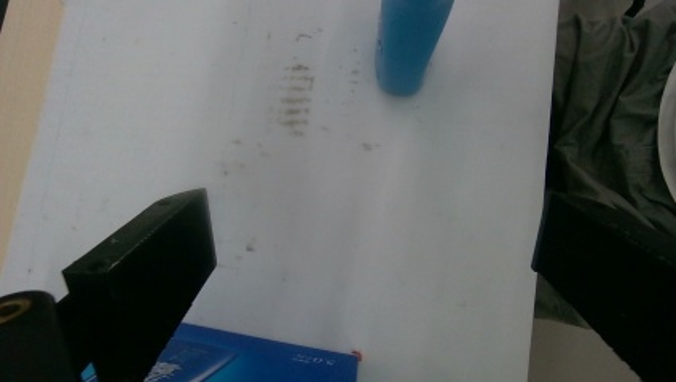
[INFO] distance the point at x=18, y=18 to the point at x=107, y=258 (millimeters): 476
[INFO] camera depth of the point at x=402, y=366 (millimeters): 301
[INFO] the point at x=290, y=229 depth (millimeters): 322
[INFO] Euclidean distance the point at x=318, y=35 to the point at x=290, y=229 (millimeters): 194
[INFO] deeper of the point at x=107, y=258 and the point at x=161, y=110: point at x=161, y=110
